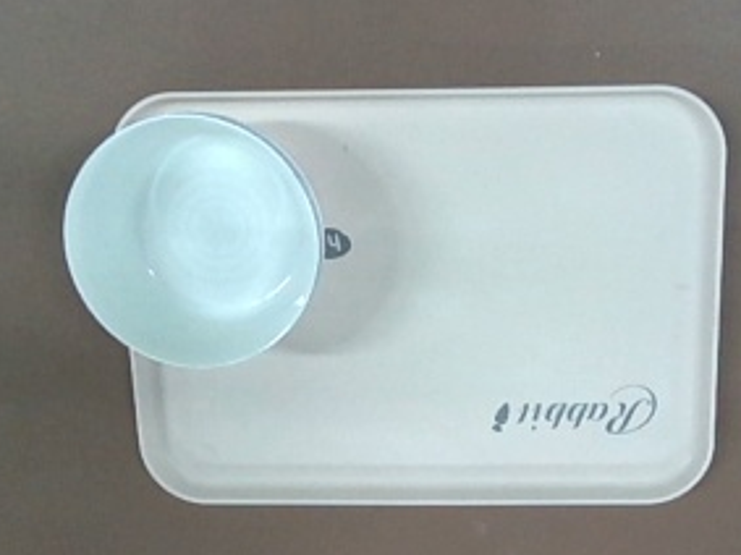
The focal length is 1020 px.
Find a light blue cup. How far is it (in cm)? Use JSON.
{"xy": [189, 213], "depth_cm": 50.5}
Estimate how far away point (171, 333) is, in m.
0.493
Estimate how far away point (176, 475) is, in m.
0.556
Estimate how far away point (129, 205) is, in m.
0.493
